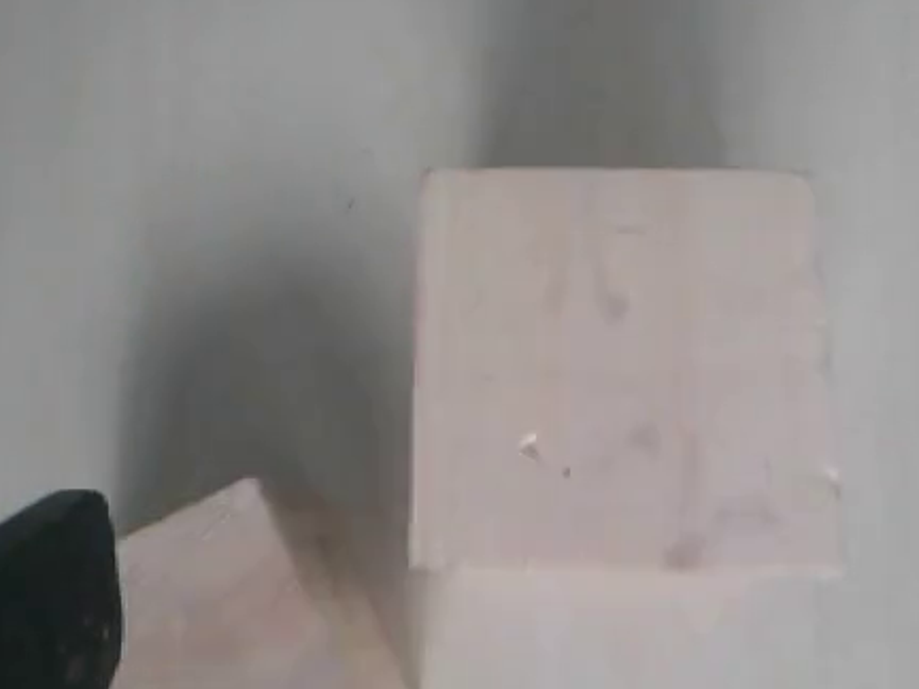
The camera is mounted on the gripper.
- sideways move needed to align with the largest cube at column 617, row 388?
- 1.7 cm to the right
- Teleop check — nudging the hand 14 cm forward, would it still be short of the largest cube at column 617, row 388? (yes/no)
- No
